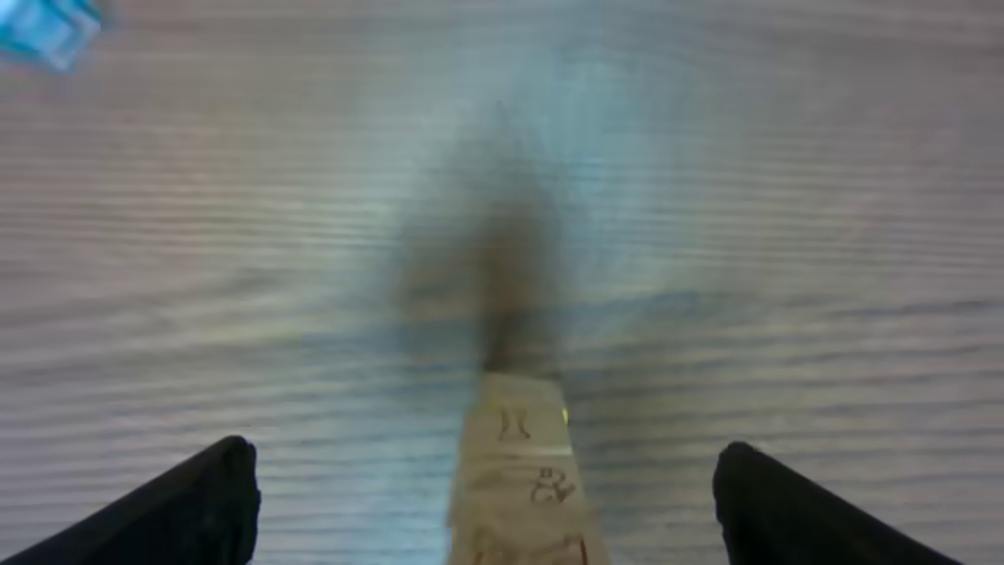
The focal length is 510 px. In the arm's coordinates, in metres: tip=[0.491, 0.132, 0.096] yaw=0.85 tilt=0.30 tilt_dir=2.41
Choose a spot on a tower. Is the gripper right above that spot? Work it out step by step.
Tower: at (518, 487)
Where the gripper would land: (497, 341)
Error right in the picture ≈ 0.005 m
Error up in the picture ≈ -0.014 m
Picture right, in the arm's axes = (cos(yaw), sin(yaw)) = (cos(0.85), sin(0.85)) = (0.660, 0.751)
Picture up, in the arm's axes = (-sin(yaw), cos(yaw)) = (-0.751, 0.660)
Move = error right * picture right + error up * picture up = 0.005 * (0.660, 0.751) + (-0.014) * (-0.751, 0.660) = (0.014, -0.005) m
Goal = tip + move = (0.491, 0.132) + (0.014, -0.005) = (0.505, 0.127) m
Distance to move = sqrt(0.014^2 + (-0.005)^2) = 0.015 m
Lined up (within 0.02 m)? 0.015 < 0.02, so yes
